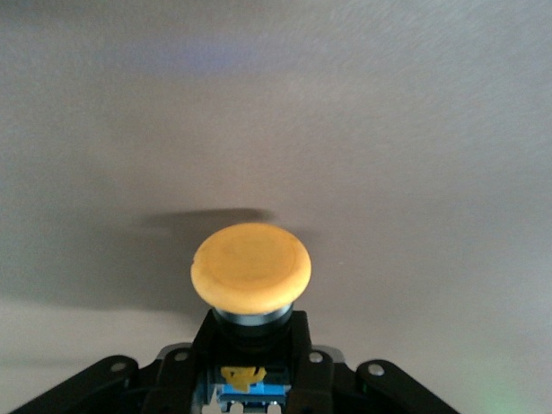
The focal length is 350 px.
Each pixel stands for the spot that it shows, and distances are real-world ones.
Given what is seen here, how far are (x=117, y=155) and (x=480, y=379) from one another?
0.264 metres

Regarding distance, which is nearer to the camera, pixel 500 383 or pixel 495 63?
pixel 495 63

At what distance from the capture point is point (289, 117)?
4.52 inches

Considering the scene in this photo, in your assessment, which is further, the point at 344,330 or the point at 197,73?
the point at 344,330

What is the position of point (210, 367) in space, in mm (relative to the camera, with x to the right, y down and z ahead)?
(-24, 58, 124)

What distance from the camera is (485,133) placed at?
12.4cm

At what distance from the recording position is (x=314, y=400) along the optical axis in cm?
8.8

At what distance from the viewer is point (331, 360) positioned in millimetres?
117

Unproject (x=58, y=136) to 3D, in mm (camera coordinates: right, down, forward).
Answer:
(-70, -23, 112)

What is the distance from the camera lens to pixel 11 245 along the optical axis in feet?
0.444

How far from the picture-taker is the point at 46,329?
0.166 m

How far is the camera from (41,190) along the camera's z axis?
0.123 m

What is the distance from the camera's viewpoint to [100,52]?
0.325 ft

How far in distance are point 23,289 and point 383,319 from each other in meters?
0.172

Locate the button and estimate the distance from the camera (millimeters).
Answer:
(250, 268), 112 millimeters

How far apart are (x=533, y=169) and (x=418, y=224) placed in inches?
1.89

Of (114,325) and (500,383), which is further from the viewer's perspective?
(500,383)

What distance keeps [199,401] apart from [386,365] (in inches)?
2.35
